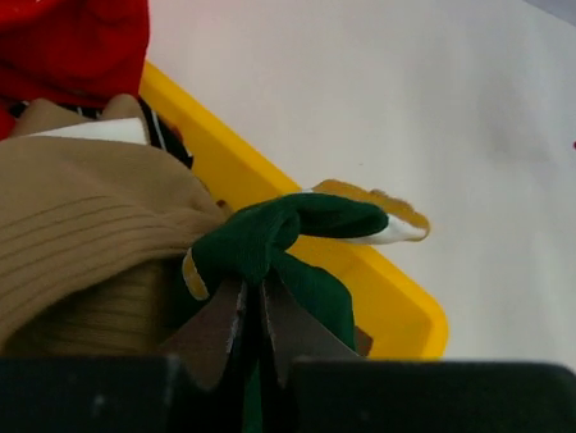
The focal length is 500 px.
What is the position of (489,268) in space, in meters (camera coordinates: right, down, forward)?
(0.155, 0.040, 0.396)

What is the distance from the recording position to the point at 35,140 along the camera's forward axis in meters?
0.181

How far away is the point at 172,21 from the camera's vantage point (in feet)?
1.225

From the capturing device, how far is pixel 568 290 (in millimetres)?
423

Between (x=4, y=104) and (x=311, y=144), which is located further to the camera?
(x=311, y=144)

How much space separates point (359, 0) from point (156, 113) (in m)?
0.299

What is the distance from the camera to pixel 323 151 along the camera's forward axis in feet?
1.237

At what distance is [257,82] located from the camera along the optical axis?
15.01 inches

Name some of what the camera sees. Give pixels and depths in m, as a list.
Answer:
- green sock (280,231): 0.136 m

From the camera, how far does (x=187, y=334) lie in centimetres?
9.0

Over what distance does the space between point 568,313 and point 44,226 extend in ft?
1.317

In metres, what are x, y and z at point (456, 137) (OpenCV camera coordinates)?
(0.148, -0.070, 0.451)

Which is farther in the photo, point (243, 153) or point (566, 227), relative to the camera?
point (566, 227)

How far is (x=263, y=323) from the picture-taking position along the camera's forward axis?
3.82 inches

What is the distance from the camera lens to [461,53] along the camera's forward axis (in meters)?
0.516

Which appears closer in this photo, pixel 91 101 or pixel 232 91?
pixel 91 101

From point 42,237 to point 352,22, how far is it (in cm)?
38.7

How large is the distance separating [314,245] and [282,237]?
14.5cm
